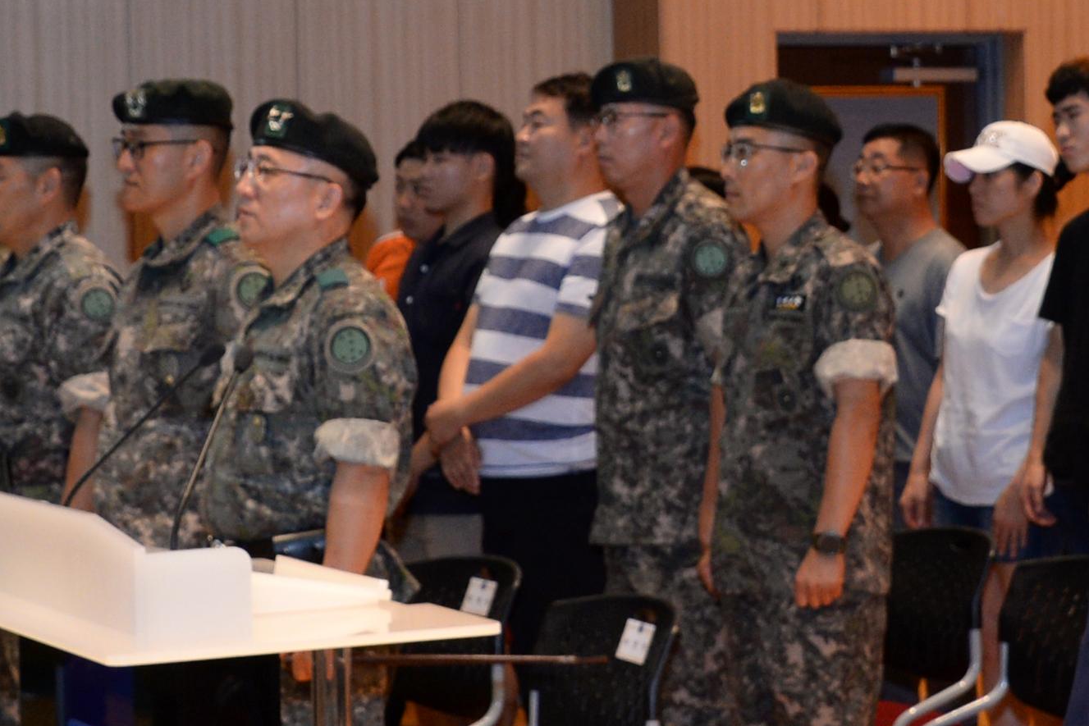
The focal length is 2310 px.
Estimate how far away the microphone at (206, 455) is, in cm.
394.3
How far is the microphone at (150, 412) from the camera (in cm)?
395.7
